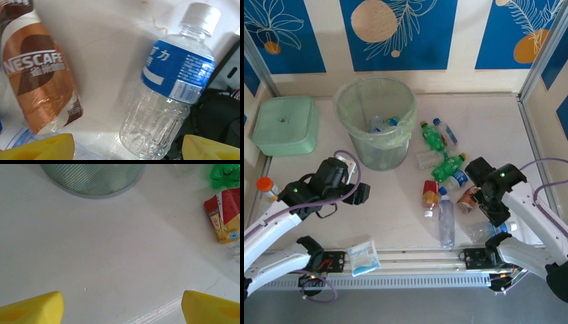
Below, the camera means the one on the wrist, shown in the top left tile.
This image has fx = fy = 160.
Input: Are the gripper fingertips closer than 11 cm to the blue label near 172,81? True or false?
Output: true
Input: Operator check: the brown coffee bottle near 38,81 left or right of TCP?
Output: left
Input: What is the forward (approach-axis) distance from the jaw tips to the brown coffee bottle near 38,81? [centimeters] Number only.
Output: 6.1
